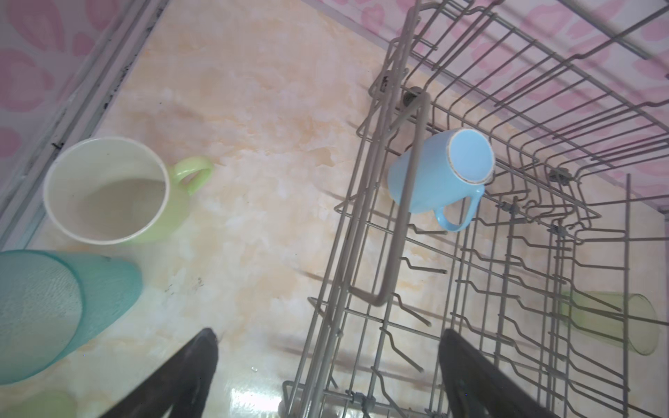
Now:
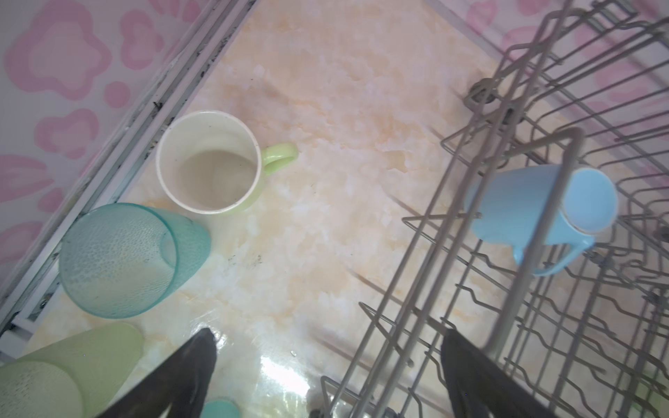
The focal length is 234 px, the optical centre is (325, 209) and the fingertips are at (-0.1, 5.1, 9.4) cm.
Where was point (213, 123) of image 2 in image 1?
[109, 150]
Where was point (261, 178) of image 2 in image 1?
[176, 196]
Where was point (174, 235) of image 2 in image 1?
[78, 276]
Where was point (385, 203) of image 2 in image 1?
[320, 198]
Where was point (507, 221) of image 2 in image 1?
[421, 189]
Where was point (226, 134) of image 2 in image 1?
[131, 160]
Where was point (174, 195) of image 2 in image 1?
[71, 231]
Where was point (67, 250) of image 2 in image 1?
out of view
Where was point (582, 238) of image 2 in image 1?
[475, 188]
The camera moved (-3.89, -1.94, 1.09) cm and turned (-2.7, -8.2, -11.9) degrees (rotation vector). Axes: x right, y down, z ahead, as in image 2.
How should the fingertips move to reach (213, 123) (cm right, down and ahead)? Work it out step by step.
Match in image 1: (109, 150)
Lens distortion: small
Corrected for the turn = (109, 150) rotated by (2.7, 8.2, 11.9) degrees = (177, 109)
Shift in x = 177 - 213 = -36 px
Pixels from centre = 177 - 325 = -148 px
Depth = (focal length × move right - pixels from centre × move ahead) / shift = (234 × (-3.89) - (-148) × 1.09) / (-36) = (-910.26 - (-161.32)) / (-36) = -748.94 / (-36) = 20.8 cm
Right of the camera ≈ -10.0 cm
Down from the camera ≈ -7.1 cm
From the fingertips = (right, down, depth) - fingertips = (-10.0, -7.1, 20.8) - (-0.1, 5.1, 9.4) = (-9.9, -12.2, 11.4) cm
Between the fingers? no
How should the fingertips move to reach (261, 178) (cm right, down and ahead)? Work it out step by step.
Match in image 1: (176, 196)
Lens distortion: small
Corrected for the turn = (176, 196) rotated by (2.7, 8.2, 11.9) degrees = (225, 161)
Shift in x = 225 - 261 = -36 px
Pixels from centre = 225 - 325 = -100 px
Depth = (focal length × move right - pixels from centre × move ahead) / shift = (234 × (-3.89) - (-100) × 1.09) / (-36) = (-910.26 - (-109)) / (-36) = -801.26 / (-36) = 22.3 cm
Right of the camera ≈ -6.1 cm
Down from the camera ≈ -2.7 cm
From the fingertips = (right, down, depth) - fingertips = (-6.1, -2.7, 22.3) - (-0.1, 5.1, 9.4) = (-6.0, -7.8, 12.9) cm
Between the fingers? no
